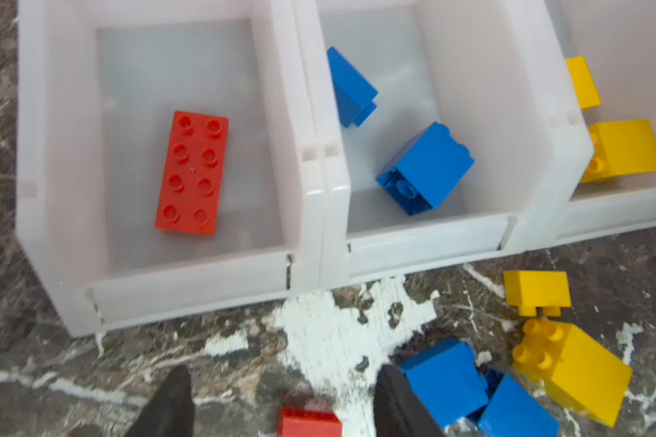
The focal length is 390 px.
which way does the blue lego seen at x=425, y=171 need to move to get to the yellow brick seen at x=560, y=356? left or right?
Right.
If the robot picked up the red lego seen at x=198, y=137, would it need to carry it left or right to reach the blue lego seen at x=425, y=171?
Right.
Hey, can you tell me if the red lego seen at x=198, y=137 is narrower than 5.7 cm? Yes or no?
Yes.
Which vertical direction in the image is the yellow brick seen at x=560, y=356 from the blue lego seen at x=425, y=171? Answer up or down.
Down.
